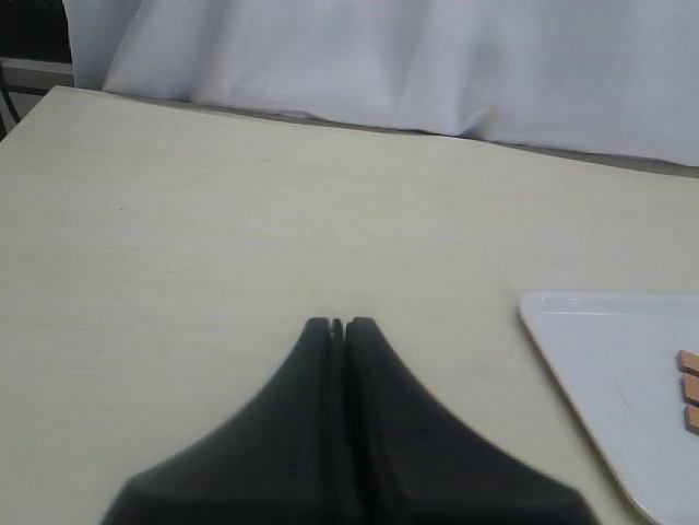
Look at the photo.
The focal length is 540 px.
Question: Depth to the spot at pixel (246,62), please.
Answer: ~64.1 centimeters

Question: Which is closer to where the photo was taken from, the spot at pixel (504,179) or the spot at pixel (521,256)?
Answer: the spot at pixel (521,256)

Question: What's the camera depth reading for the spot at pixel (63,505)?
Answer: ~25.1 centimeters

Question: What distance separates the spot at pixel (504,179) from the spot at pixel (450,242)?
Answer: ~16.9 centimeters

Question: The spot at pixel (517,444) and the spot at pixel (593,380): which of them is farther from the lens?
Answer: the spot at pixel (593,380)

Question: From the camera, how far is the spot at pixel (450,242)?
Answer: ~49.0 centimeters

